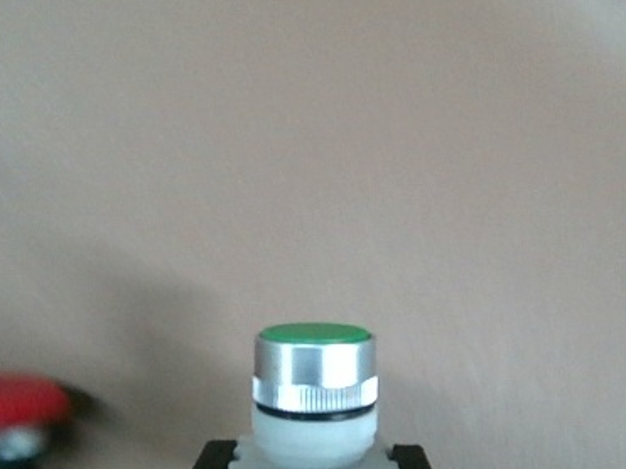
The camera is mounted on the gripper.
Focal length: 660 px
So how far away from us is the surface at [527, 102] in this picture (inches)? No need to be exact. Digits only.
10

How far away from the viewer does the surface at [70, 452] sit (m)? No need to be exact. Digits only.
0.21

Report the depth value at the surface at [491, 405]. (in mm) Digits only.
238

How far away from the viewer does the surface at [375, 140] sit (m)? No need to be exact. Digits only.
0.23

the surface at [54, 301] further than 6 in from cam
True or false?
True.

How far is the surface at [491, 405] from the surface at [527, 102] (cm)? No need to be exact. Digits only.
12

